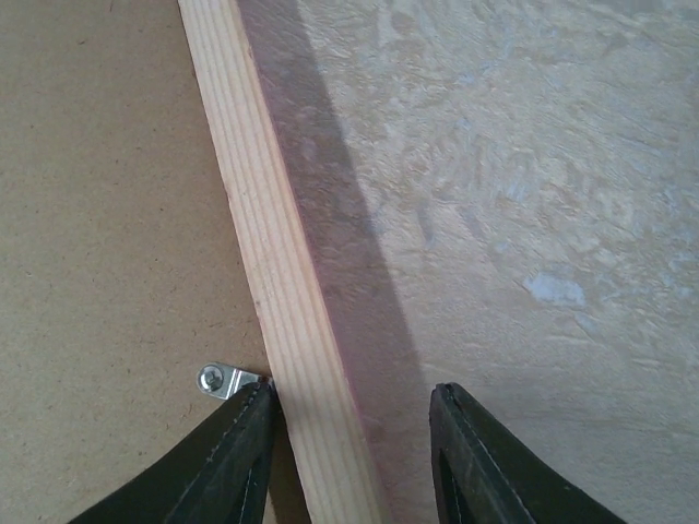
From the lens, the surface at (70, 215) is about 114 millimetres away.
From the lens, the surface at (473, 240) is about 117 millimetres away.
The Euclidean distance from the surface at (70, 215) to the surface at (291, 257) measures 64 millimetres.
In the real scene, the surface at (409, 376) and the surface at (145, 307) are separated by 69 millimetres, point to point.
